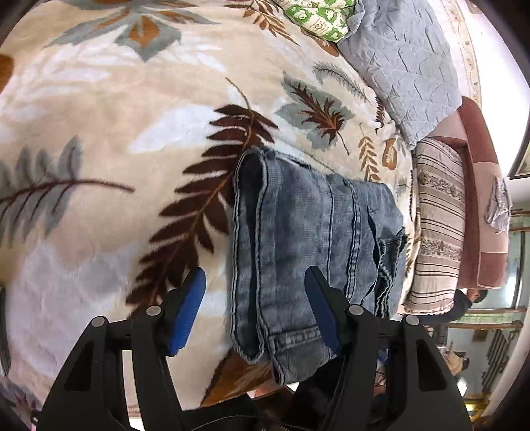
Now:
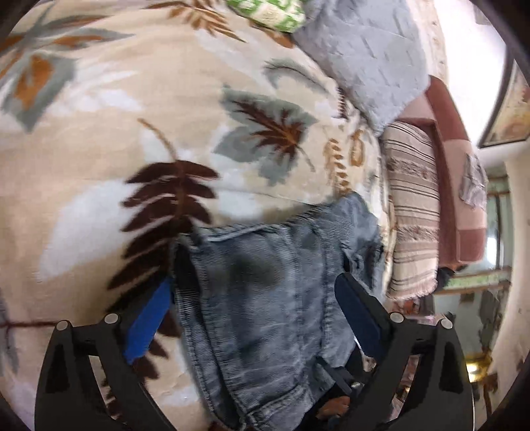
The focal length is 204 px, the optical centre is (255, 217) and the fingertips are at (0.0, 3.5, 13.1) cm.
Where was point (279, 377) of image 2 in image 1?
[305, 306]
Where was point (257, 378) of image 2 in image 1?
[285, 300]
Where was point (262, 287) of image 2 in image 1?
[304, 200]
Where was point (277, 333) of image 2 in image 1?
[311, 254]
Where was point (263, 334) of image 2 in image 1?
[299, 250]
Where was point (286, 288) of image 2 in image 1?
[322, 211]
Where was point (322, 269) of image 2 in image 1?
[351, 214]
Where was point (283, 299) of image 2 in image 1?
[319, 220]
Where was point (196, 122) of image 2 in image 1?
[264, 91]
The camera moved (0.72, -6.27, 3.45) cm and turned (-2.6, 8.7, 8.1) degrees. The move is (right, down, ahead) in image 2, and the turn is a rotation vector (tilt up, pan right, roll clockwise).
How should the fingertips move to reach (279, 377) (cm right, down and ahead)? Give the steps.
Same point in image 1: (305, 306)
Lens distortion: too large to triangulate
Depth by eye ~ 12.0 cm
Right of the camera ~ 1.9 cm
Down from the camera ~ 12.2 cm
Offset = (right, down, depth) - fingertips = (1.9, 12.2, 12.0) - (0.0, 3.5, 13.1) = (1.9, 8.7, -1.1) cm
Is that point where the fingertips would close? no
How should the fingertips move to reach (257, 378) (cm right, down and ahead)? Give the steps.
Same point in image 1: (285, 300)
Lens distortion: too large to triangulate
Depth by eye ~ 11.3 cm
Right of the camera ~ 0.2 cm
Down from the camera ~ 11.6 cm
Offset = (right, down, depth) - fingertips = (0.2, 11.6, 11.3) - (0.0, 3.5, 13.1) = (0.2, 8.1, -1.8) cm
Is that point where the fingertips would close? no
